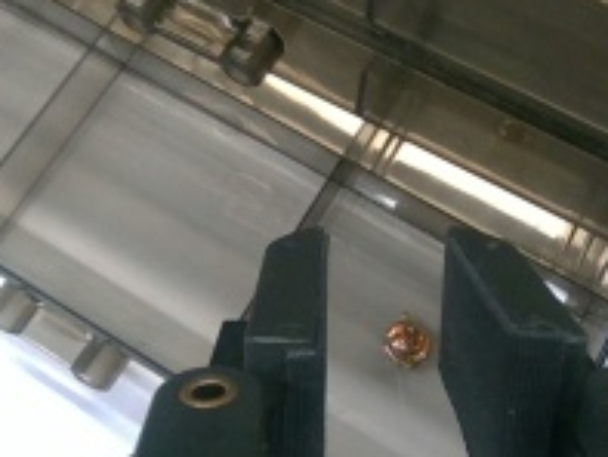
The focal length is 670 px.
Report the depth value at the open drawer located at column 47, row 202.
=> 18.2cm
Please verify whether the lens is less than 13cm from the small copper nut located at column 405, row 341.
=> no
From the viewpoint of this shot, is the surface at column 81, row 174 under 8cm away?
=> no
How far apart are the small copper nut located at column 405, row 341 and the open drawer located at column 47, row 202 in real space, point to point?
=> 10.2cm
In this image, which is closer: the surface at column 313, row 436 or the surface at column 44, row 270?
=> the surface at column 313, row 436
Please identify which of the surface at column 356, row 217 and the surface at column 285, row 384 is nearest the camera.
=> the surface at column 285, row 384
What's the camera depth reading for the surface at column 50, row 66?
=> 19.3cm
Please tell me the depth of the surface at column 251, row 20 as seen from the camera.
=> 13.5cm
